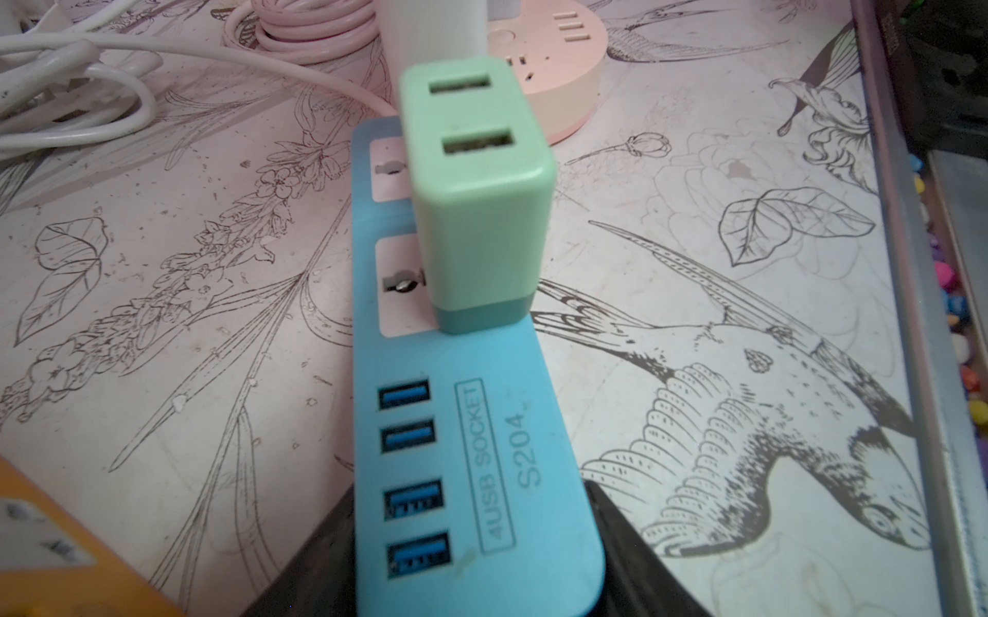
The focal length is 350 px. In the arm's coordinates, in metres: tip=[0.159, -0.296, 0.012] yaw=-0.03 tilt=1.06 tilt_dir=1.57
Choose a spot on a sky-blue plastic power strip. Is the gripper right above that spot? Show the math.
Sky-blue plastic power strip: pixel (478, 538)
Going straight down, the gripper lands at: (478, 497)
Error right in the image ≈ 0.001 m
Error up in the image ≈ -0.010 m
Image right, in the arm's axes = (cos(yaw), sin(yaw)) = (cos(-0.03), sin(-0.03)) = (1.000, -0.030)
Image up, in the arm's axes = (-sin(yaw), cos(yaw)) = (0.030, 1.000)
Move = error right × image right + error up × image up = 0.001 × (1.000, -0.030) + (-0.010) × (0.030, 1.000) = (0.001, -0.010) m
New position = tip + move = (0.159, -0.296) + (0.001, -0.010) = (0.160, -0.306) m
Distance to move = √(0.001² + (-0.010)²) = 0.010 m
Lined up (within 0.02 m)? 0.010 < 0.02, so yes
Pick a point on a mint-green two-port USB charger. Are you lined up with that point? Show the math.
Mint-green two-port USB charger: pixel (481, 161)
Going straight down, the gripper lands at: (478, 497)
Error right in the image ≈ 0.004 m
Error up in the image ≈ 0.040 m
Image right, in the arm's axes = (cos(yaw), sin(yaw)) = (cos(-0.03), sin(-0.03)) = (1.000, -0.030)
Image up, in the arm's axes = (-sin(yaw), cos(yaw)) = (0.030, 1.000)
Move = error right × image right + error up × image up = 0.004 × (1.000, -0.030) + 0.040 × (0.030, 1.000) = (0.005, 0.040) m
New position = tip + move = (0.159, -0.296) + (0.005, 0.040) = (0.164, -0.256) m
Distance to move = √(0.005² + 0.040²) = 0.040 m
Lined up (within 0.02 m)? 0.040 ≥ 0.02, so no
